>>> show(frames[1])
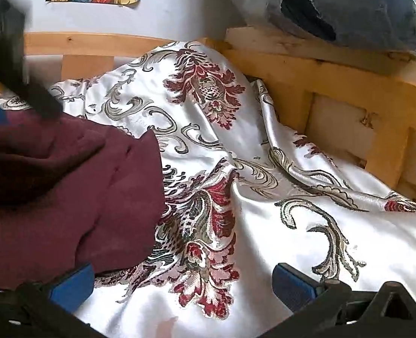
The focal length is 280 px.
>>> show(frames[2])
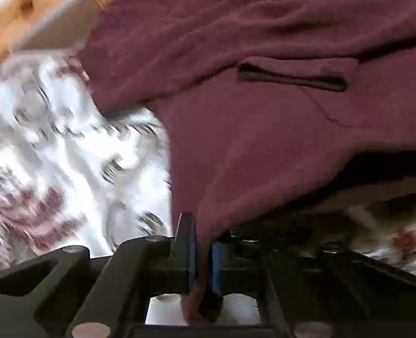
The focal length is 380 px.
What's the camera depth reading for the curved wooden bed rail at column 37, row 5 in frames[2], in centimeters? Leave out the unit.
45.7
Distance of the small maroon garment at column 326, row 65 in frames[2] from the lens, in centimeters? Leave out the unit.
27.6
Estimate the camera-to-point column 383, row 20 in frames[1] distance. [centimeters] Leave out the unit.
22.6
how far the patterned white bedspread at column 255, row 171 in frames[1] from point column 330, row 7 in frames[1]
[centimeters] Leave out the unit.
23.9
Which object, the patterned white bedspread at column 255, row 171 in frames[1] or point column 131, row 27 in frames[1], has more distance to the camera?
point column 131, row 27 in frames[1]
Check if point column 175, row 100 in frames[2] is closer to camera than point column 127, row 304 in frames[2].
No.
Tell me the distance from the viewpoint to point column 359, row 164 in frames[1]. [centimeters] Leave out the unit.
37.0
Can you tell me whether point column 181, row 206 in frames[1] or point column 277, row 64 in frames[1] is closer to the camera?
point column 181, row 206 in frames[1]
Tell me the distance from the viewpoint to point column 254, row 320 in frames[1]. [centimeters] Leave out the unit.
15.4
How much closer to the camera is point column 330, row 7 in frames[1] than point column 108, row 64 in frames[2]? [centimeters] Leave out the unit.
13.3
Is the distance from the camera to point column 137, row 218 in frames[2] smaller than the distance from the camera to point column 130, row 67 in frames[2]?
Yes.
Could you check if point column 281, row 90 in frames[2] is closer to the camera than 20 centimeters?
No.
